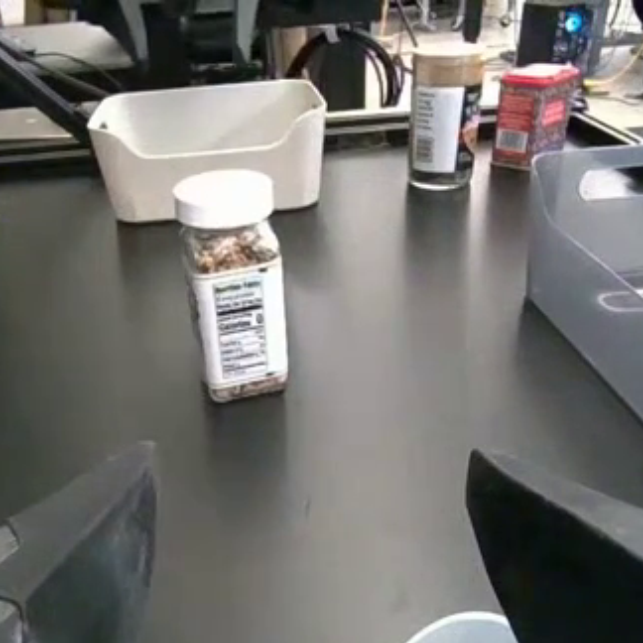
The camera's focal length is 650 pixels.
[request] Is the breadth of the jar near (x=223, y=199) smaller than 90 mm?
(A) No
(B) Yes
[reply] B
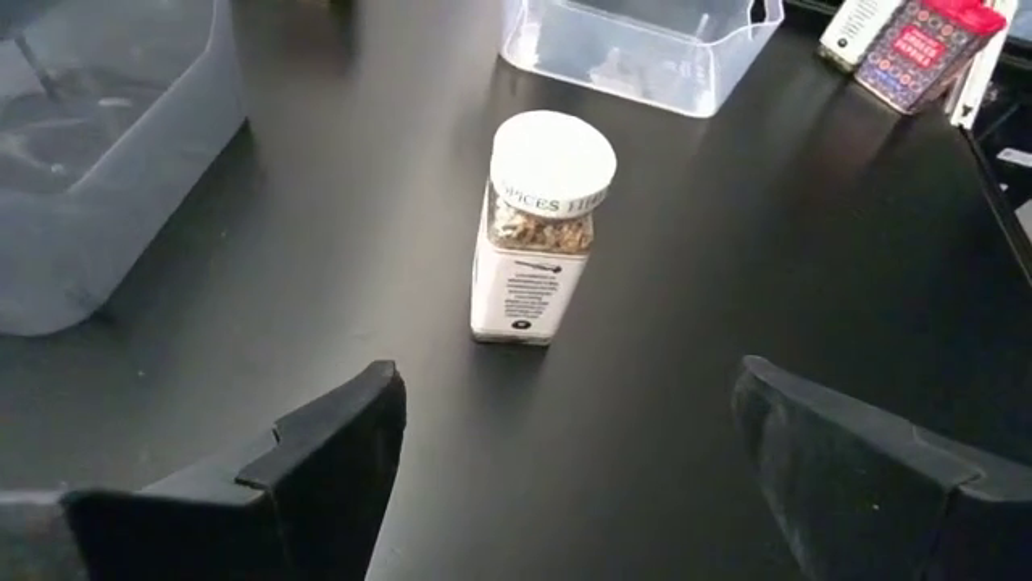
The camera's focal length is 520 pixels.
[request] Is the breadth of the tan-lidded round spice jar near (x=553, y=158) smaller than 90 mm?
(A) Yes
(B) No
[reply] A
